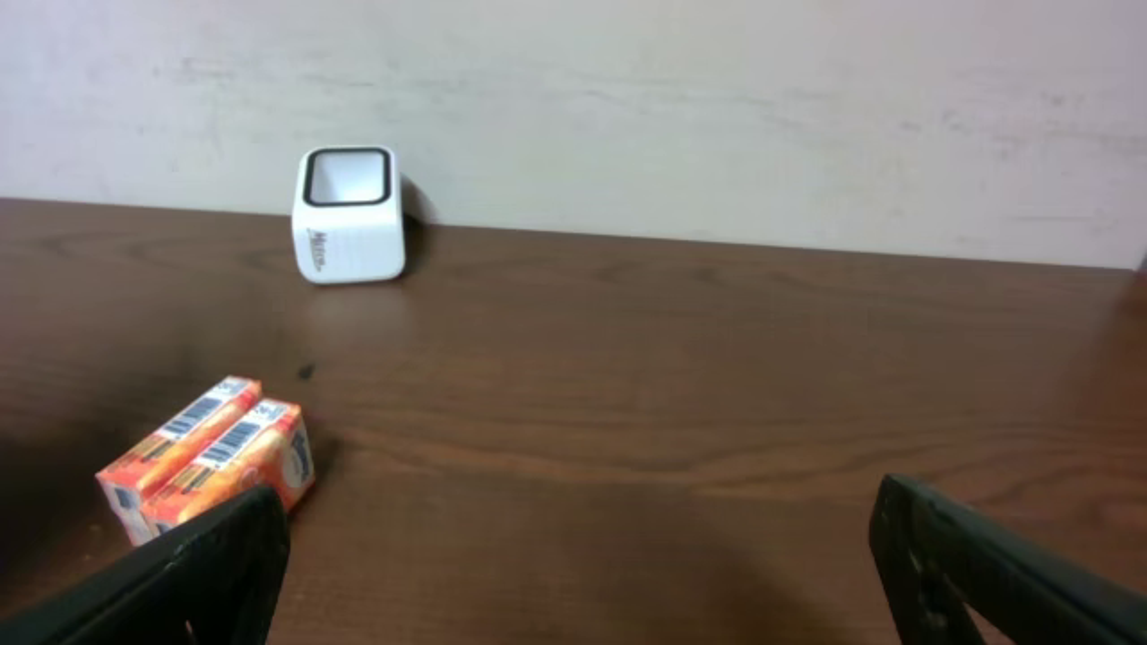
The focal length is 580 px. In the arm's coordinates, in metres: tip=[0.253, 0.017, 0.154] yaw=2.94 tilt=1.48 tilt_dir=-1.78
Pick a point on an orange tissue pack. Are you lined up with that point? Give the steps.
Orange tissue pack: at (140, 472)
Going straight down, the gripper lands: below the picture
Error right in the picture ≈ -0.180 m
Error up in the picture ≈ 0.115 m
Picture right, in the arm's axes = (cos(yaw), sin(yaw)) = (cos(2.94), sin(2.94)) = (-0.980, 0.200)
Picture up, in the arm's axes = (-sin(yaw), cos(yaw)) = (-0.200, -0.980)
Move = error right · picture right + error up · picture up = -0.180 · (-0.980, 0.200) + 0.115 · (-0.200, -0.980) = (0.153, -0.149) m
Target = tip + move = (0.253, 0.017) + (0.153, -0.149) = (0.406, -0.132) m
Distance to move = √(0.153² + (-0.149)²) = 0.214 m
Lined up (within 0.02 m)? 0.214 ≥ 0.02, so no
